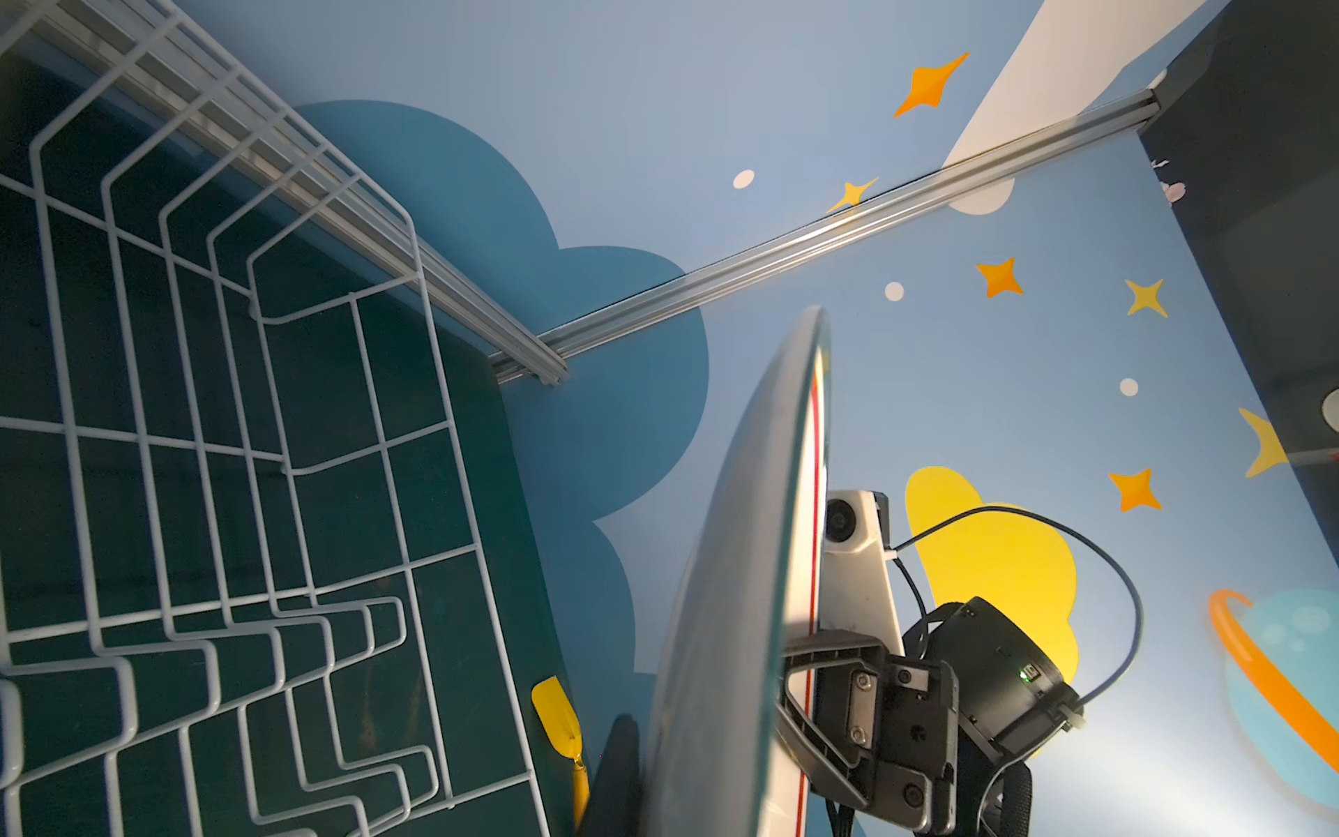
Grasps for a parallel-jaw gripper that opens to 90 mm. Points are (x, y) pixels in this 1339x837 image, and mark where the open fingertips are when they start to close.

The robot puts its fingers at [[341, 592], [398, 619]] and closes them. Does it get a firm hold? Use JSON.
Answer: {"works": false, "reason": "finger_hits_object"}

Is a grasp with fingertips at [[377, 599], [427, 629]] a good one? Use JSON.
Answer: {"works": true}

